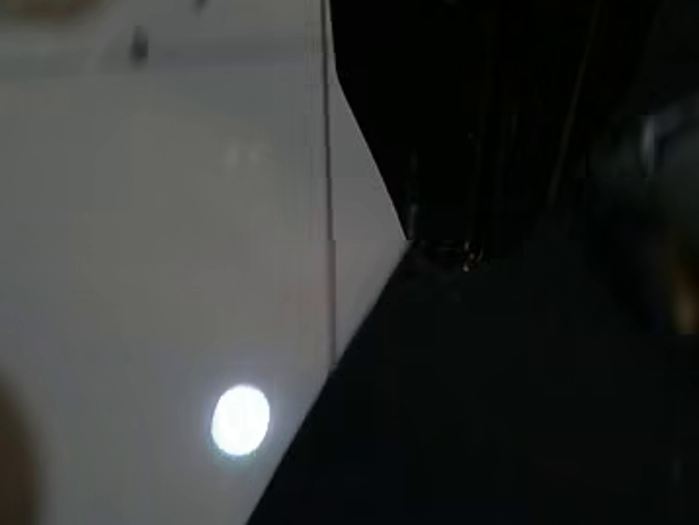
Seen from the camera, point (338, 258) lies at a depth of 64.5 cm.
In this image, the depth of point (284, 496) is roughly 56.5 cm.
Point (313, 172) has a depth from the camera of 66.7 cm.
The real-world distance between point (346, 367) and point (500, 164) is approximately 52.4 cm.
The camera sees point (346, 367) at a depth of 59.9 cm.
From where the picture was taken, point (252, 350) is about 61.0 cm away.
